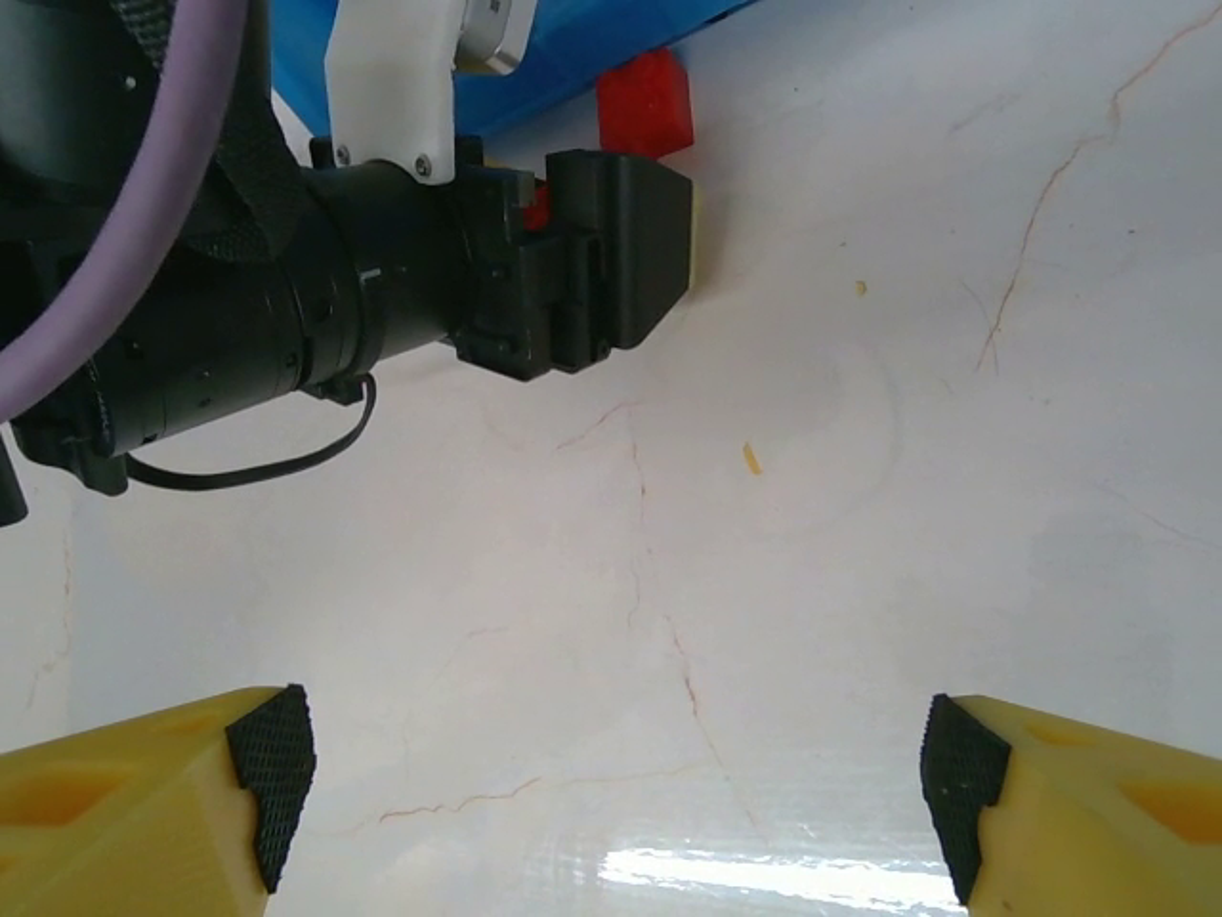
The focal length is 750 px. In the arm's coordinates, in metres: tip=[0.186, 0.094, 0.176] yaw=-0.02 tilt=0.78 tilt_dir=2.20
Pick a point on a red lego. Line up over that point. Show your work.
Red lego: pixel (646, 94)
Spot straight below the gripper: (887, 626)
Offset right in the picture ≈ -0.075 m
Offset up in the picture ≈ 0.193 m
Picture right, in the arm's axes = (cos(yaw), sin(yaw)) = (cos(-0.02), sin(-0.02)) = (1.000, -0.020)
Picture up, in the arm's axes = (-sin(yaw), cos(yaw)) = (0.020, 1.000)
Move = offset right × picture right + offset up × picture up = -0.075 × (1.000, -0.020) + 0.193 × (0.020, 1.000) = (-0.071, 0.195) m
New position = tip + move = (0.186, 0.094) + (-0.071, 0.195) = (0.115, 0.289) m
Distance to move = √((-0.071)² + 0.195²) = 0.208 m
Lined up to begin with (within 0.02 m)? 0.208 ≥ 0.02, so no
